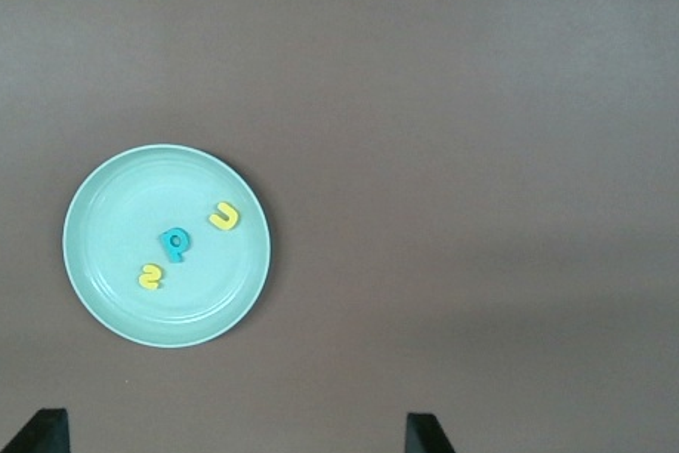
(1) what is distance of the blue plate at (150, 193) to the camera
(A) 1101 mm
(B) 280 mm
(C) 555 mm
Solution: C
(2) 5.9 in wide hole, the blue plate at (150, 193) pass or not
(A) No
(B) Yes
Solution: A
